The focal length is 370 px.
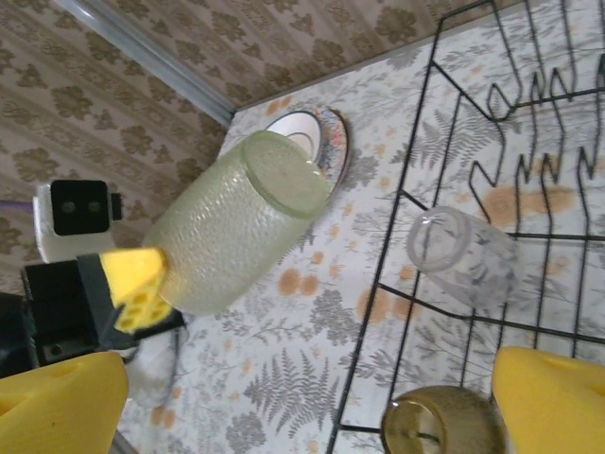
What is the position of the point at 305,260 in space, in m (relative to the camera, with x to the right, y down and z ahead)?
(0.001, 0.048, 0.526)

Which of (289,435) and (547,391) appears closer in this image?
(547,391)

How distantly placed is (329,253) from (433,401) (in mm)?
273

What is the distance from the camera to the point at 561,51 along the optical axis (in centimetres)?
39.7

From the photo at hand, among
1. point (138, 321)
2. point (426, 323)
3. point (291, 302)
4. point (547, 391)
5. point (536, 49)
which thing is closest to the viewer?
point (547, 391)

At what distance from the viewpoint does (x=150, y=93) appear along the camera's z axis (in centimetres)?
81.8

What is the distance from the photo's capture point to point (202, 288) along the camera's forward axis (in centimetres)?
21.8

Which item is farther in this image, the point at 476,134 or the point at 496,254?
the point at 476,134

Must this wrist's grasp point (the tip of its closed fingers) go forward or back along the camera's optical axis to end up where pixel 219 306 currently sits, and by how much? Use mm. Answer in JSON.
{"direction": "forward", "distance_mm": 139}

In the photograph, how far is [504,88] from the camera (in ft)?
1.396

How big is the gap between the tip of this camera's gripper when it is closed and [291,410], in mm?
392

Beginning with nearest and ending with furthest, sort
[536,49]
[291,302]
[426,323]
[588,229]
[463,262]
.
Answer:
[463,262]
[588,229]
[426,323]
[536,49]
[291,302]

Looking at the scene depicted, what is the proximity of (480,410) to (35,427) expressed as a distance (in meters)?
0.281

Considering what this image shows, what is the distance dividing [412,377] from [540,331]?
0.406 feet

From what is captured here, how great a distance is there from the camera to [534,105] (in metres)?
0.392

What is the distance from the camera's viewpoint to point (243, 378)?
0.512 m

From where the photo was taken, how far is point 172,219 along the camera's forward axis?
0.218 m

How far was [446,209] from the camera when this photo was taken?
0.294 m

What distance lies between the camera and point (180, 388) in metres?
0.597

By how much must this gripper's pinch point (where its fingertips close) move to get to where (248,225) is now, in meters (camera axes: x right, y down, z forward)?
(-0.031, -0.036, 0.103)

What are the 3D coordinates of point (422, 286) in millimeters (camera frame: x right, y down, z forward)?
(125, 64, 395)

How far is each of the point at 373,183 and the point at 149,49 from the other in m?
0.611

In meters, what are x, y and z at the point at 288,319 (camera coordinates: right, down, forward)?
(-0.022, 0.125, 0.501)

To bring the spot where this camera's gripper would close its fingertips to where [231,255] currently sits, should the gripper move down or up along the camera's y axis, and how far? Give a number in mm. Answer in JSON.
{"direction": "up", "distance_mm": 19}

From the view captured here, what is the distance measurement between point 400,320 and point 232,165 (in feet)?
0.914

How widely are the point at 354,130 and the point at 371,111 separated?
0.037m

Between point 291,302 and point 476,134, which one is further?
point 291,302
